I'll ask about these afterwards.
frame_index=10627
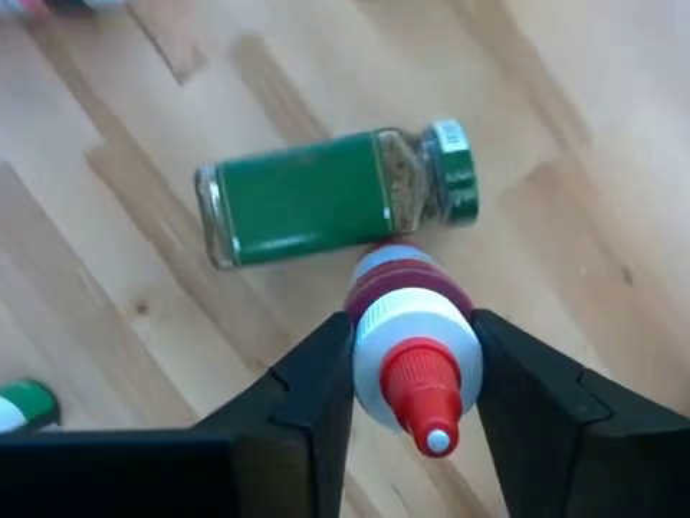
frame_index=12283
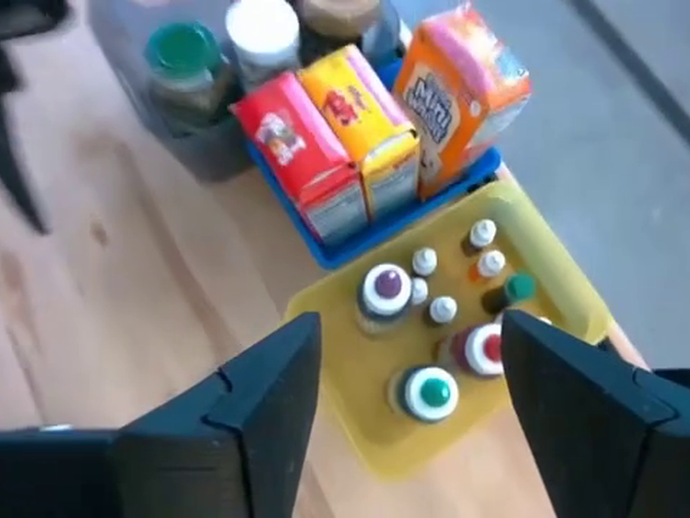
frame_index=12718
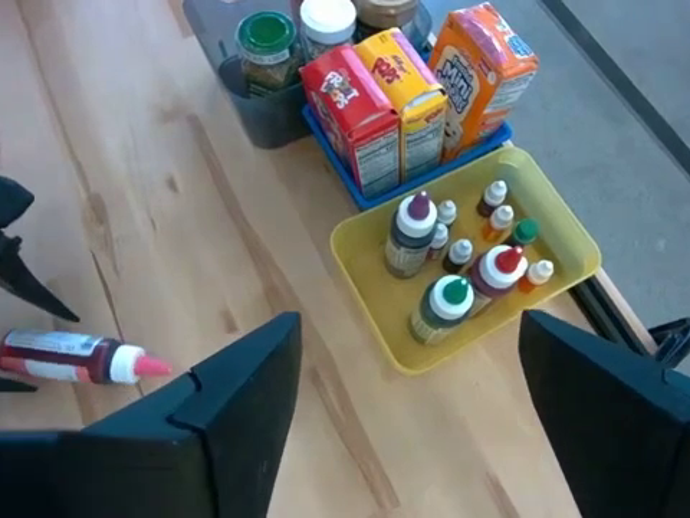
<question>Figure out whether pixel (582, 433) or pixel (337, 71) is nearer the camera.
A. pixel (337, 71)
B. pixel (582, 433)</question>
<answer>B. pixel (582, 433)</answer>
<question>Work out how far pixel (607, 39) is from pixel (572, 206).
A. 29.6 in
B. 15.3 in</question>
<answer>A. 29.6 in</answer>
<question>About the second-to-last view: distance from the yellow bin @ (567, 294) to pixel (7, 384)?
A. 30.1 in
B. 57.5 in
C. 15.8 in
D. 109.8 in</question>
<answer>C. 15.8 in</answer>
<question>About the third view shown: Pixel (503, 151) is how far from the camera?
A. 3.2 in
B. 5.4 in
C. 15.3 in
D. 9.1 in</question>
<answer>C. 15.3 in</answer>
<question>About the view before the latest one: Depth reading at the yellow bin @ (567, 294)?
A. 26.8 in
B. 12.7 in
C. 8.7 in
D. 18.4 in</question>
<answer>B. 12.7 in</answer>
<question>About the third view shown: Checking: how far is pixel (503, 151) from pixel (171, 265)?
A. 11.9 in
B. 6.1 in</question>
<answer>A. 11.9 in</answer>
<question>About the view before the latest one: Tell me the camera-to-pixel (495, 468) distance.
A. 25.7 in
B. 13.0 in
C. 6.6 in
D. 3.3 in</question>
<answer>B. 13.0 in</answer>
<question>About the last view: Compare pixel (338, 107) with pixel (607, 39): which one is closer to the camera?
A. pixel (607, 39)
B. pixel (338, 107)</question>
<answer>B. pixel (338, 107)</answer>
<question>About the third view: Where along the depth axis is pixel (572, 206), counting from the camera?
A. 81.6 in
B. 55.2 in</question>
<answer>B. 55.2 in</answer>
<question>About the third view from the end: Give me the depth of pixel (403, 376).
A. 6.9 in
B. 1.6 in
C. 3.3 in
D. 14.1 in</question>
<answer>C. 3.3 in</answer>
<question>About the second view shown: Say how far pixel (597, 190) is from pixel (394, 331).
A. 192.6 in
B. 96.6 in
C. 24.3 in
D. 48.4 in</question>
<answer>D. 48.4 in</answer>
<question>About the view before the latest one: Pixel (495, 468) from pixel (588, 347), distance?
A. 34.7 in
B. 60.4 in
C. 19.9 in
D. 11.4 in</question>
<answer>D. 11.4 in</answer>
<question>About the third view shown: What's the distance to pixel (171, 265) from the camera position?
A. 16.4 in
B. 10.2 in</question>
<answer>A. 16.4 in</answer>
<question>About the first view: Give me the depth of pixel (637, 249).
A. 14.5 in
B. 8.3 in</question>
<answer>B. 8.3 in</answer>
